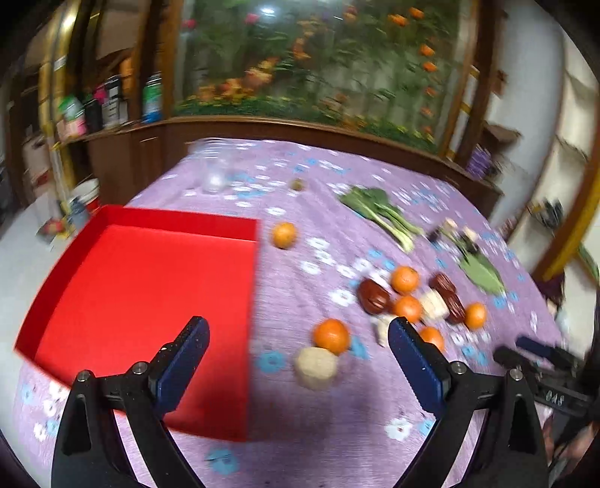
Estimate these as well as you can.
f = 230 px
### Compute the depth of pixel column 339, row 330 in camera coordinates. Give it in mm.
186

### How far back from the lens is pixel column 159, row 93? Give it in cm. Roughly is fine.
94

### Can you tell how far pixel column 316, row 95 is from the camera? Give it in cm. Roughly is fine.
112

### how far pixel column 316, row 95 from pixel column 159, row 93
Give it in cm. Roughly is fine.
96

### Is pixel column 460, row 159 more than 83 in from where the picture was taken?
no

